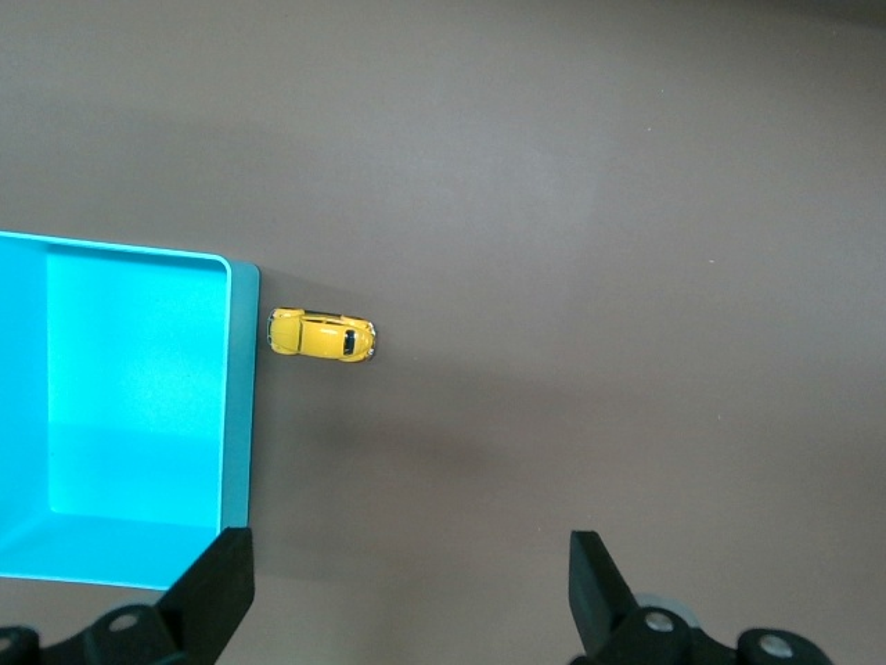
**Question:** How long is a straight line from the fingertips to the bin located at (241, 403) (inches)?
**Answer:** 16.4 inches

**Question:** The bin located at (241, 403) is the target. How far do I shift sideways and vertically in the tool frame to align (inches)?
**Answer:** Left: 7.7 inches, down: 1.4 inches

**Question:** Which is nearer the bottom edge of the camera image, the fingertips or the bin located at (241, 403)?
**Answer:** The fingertips

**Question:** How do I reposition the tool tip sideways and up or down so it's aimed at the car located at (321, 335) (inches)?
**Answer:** Left: 4.5 inches, up: 1.3 inches

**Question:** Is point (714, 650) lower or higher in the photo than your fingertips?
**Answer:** Lower

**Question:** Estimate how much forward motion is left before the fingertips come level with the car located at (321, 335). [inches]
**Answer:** 14.8 inches

